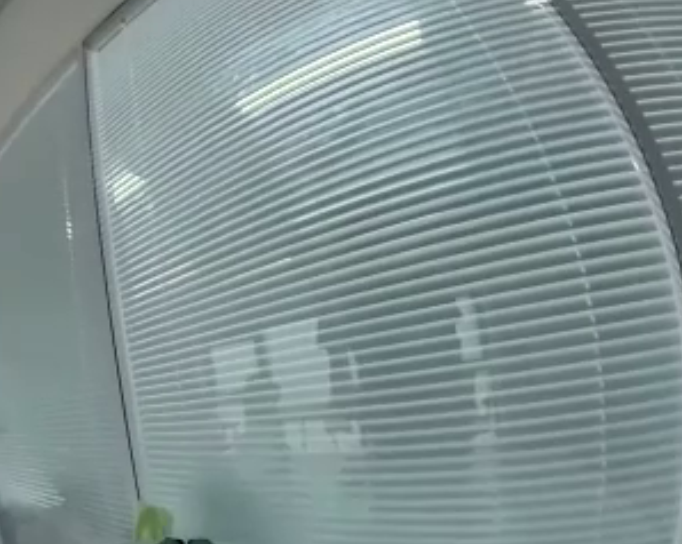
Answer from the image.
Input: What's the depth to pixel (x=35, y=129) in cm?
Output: about 88.6 cm
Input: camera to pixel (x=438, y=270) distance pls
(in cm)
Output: about 55.3 cm
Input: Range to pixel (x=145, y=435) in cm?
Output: about 60.0 cm
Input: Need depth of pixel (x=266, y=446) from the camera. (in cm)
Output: about 55.0 cm
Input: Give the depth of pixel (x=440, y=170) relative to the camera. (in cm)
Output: about 57.6 cm
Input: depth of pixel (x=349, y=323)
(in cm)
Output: about 56.4 cm
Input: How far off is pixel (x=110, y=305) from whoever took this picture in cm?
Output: about 67.4 cm
